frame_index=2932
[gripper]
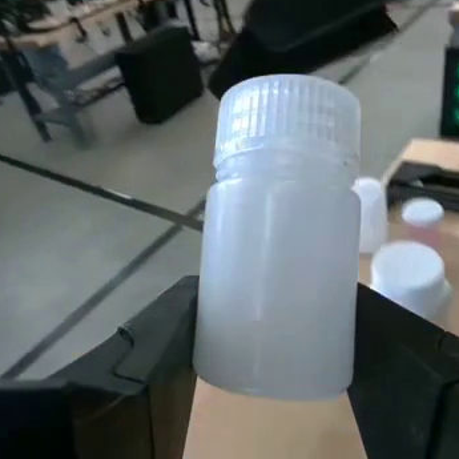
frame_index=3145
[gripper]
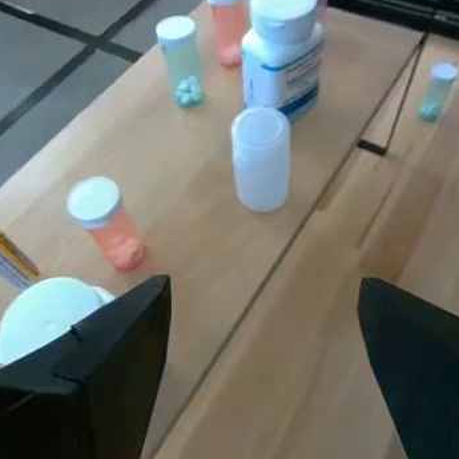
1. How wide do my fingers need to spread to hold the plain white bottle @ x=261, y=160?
3.3 centimeters
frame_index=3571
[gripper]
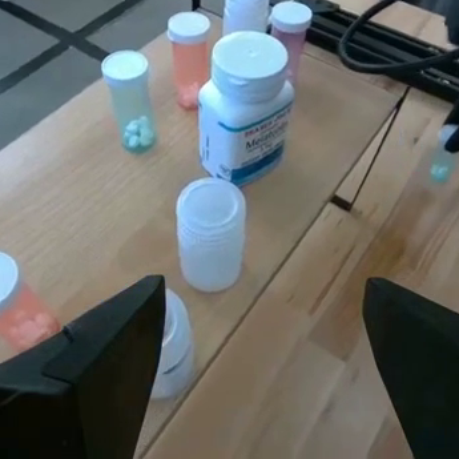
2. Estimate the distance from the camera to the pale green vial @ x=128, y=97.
25.7 centimeters
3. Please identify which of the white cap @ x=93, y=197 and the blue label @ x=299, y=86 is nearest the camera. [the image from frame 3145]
The white cap
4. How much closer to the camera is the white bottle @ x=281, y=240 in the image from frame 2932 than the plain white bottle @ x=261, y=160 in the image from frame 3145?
15.0 centimeters
